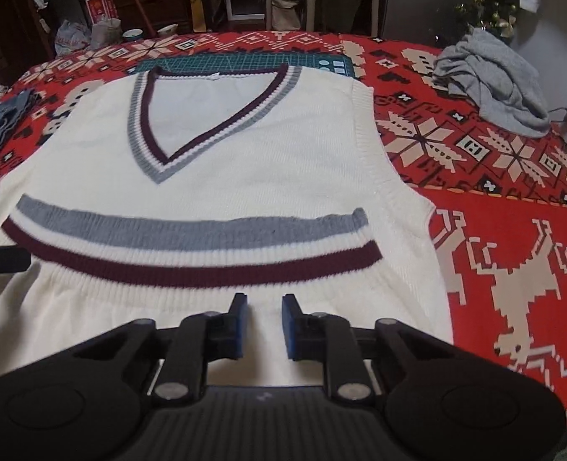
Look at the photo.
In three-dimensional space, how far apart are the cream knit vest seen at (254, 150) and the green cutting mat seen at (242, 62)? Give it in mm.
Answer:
Roughly 191 mm
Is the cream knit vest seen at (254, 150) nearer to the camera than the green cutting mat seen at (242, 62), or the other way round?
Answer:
The cream knit vest
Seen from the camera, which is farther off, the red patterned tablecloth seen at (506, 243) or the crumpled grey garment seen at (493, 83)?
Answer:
The crumpled grey garment
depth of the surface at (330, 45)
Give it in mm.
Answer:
Roughly 399 mm
